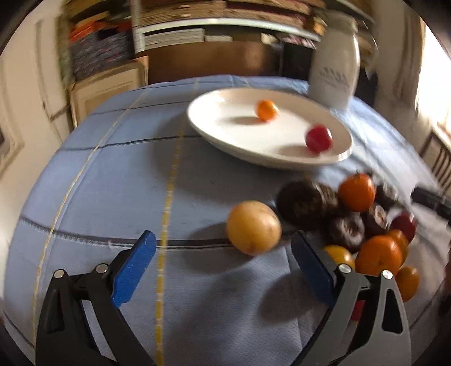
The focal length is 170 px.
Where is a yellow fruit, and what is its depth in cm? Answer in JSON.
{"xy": [254, 230], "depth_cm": 11.3}
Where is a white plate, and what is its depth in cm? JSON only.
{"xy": [223, 116], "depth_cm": 27.2}
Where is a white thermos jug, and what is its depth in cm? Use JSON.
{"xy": [335, 64], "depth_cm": 28.1}
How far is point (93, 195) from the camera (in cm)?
16.8
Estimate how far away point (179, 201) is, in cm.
16.6
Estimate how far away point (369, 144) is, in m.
0.26
